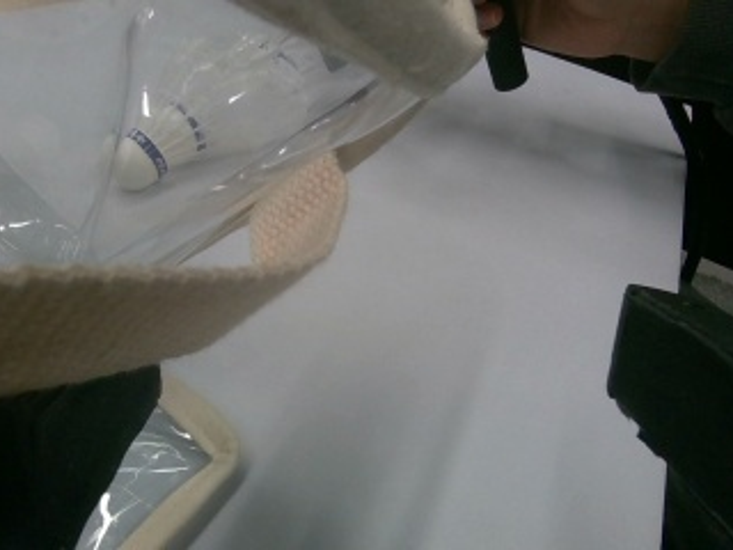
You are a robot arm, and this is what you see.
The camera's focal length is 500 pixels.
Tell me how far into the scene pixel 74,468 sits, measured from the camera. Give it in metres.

I'd estimate 0.063 metres.

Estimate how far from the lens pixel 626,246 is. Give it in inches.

Roughly 11.8 inches.

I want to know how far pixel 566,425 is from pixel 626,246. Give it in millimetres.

Around 146 millimetres, point to point.

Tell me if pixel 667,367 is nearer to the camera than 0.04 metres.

no

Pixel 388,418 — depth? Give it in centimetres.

Somewhere near 18.1 centimetres.

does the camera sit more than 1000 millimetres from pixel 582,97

no

